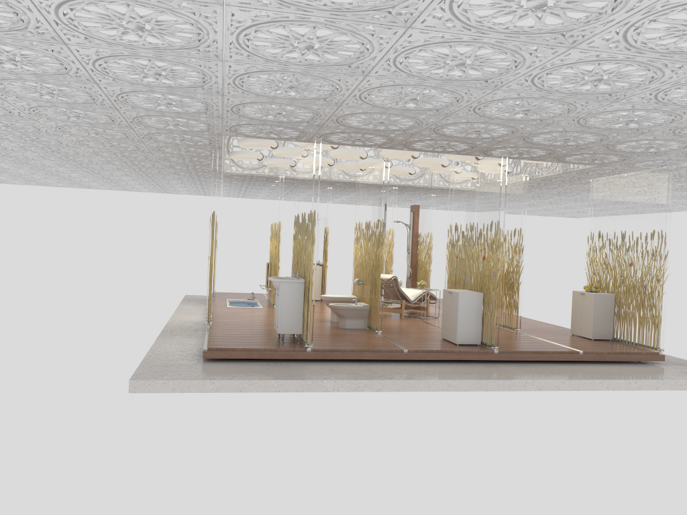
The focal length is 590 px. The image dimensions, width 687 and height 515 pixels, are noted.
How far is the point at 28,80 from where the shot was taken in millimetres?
5912

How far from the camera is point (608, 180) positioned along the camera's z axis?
9.61 metres

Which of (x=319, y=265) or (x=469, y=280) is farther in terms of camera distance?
(x=319, y=265)

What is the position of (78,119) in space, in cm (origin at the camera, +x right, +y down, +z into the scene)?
(-348, -182, 783)

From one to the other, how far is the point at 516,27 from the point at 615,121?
313 cm

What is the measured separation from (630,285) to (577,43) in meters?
5.80

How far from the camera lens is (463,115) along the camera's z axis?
659cm

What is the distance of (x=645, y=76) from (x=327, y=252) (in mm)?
9259

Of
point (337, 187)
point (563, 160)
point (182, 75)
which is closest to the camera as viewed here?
point (182, 75)

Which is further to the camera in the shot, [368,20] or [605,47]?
[605,47]

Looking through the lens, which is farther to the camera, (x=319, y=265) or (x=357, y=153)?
(x=319, y=265)

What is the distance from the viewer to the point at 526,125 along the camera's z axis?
697 cm

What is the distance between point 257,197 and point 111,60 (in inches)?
585

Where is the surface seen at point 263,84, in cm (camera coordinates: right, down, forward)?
(-76, -165, 568)

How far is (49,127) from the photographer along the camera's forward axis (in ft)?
27.8

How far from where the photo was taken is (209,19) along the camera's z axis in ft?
13.4

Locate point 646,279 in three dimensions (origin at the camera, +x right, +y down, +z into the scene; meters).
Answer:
(4.40, 0.33, 8.65)

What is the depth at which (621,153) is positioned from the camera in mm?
8485

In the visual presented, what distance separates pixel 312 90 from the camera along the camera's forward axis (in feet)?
19.2

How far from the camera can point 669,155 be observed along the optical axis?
853 centimetres

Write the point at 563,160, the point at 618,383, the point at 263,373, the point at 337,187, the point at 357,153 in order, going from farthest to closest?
the point at 337,187 → the point at 357,153 → the point at 563,160 → the point at 618,383 → the point at 263,373

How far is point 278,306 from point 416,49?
4212 millimetres

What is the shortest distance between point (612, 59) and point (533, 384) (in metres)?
3.83
